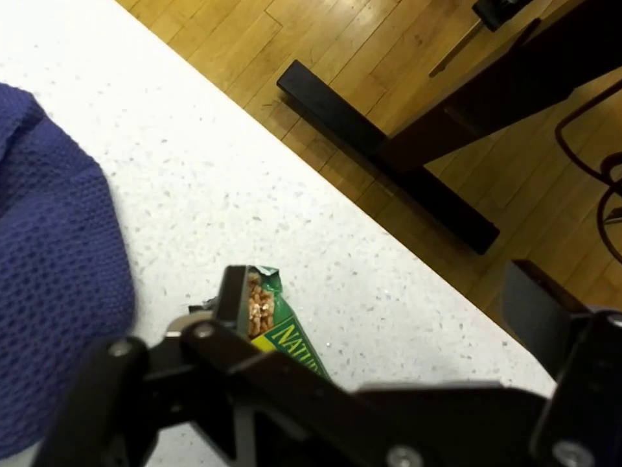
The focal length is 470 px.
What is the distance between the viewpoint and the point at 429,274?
10.36 inches

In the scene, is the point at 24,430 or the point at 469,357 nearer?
the point at 24,430

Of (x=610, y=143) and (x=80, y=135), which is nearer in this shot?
(x=80, y=135)

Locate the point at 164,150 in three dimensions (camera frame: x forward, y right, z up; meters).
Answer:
(0.248, -0.078, 0.044)

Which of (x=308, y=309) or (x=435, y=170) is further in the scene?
(x=435, y=170)

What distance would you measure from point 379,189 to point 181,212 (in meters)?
0.951

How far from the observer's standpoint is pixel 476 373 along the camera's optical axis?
0.867ft

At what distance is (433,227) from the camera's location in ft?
3.863

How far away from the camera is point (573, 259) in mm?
1217

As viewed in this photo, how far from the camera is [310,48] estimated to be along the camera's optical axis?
45.58 inches

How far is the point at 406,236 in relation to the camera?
1169 mm

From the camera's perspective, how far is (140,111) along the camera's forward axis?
0.247m

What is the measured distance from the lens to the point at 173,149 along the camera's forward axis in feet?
0.817

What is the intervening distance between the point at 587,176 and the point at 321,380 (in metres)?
1.344

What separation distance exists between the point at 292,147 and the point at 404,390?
107.7 centimetres

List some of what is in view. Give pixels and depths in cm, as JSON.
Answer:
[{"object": "packet", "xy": [289, 339], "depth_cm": 23.0}]

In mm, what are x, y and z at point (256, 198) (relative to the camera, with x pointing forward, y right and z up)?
(253, -29, 19)

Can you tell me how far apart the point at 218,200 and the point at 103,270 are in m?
0.068
